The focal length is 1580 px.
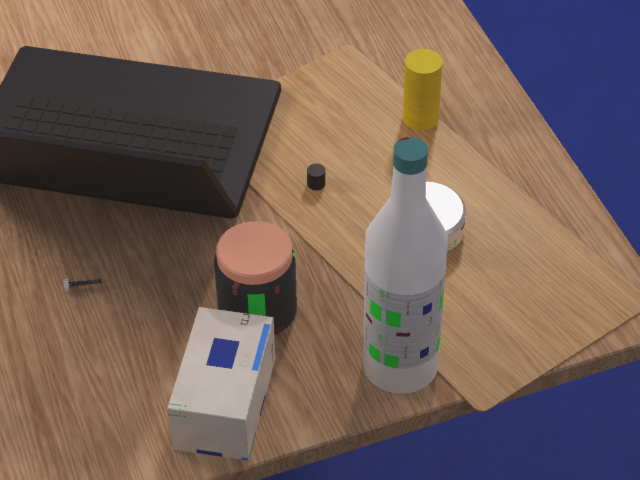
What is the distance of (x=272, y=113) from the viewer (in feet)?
6.01

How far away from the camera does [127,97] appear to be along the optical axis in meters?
1.84

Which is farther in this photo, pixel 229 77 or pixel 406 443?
pixel 406 443

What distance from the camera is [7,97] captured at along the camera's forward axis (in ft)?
6.06

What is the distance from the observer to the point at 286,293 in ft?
5.19

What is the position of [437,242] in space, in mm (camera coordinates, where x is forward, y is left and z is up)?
(1432, -107, -2)

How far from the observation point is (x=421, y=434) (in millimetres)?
2348

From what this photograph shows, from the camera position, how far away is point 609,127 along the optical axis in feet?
9.16

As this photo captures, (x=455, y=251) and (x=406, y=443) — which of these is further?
(x=406, y=443)

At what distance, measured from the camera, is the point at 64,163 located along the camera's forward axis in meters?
1.62

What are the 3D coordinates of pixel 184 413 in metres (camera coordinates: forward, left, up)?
(1.476, 0.127, -0.162)

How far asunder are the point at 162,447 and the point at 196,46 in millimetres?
594

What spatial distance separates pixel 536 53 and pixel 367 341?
1.50 m

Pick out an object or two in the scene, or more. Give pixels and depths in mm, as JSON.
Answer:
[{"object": "bottle", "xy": [404, 279], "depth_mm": 1439}, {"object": "jar", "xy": [257, 272], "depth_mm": 1547}]

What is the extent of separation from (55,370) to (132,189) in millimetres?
216

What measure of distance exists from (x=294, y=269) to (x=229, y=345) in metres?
0.11

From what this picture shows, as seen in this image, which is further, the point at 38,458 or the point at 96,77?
the point at 96,77

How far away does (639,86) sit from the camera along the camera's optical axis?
2.87 m
